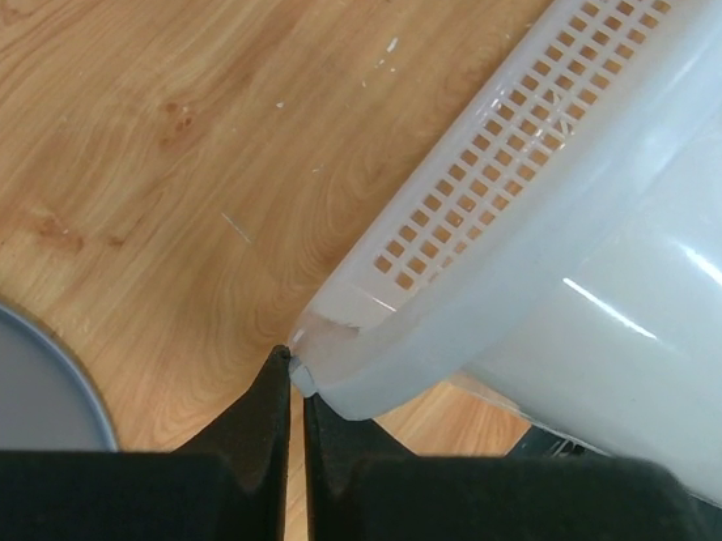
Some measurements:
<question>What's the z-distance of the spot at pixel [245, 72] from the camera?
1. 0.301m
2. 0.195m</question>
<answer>1</answer>
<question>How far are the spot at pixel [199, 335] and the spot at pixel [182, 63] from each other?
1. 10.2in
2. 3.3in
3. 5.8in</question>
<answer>3</answer>
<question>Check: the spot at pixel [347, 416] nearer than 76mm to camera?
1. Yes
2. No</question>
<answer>2</answer>
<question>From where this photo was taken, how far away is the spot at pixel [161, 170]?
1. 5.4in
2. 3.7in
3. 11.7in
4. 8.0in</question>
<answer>3</answer>
